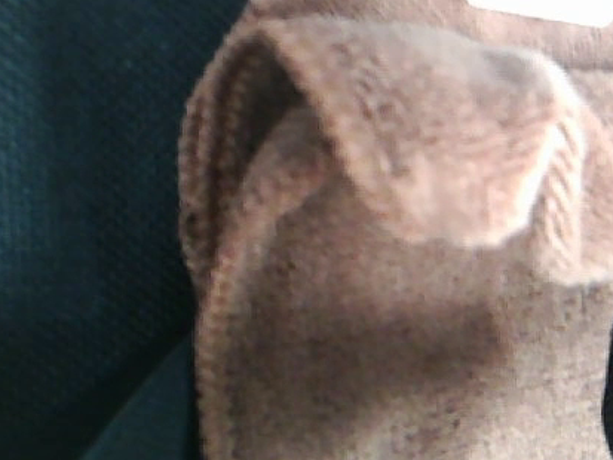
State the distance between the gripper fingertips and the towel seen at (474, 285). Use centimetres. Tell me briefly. It's 2.3 cm.
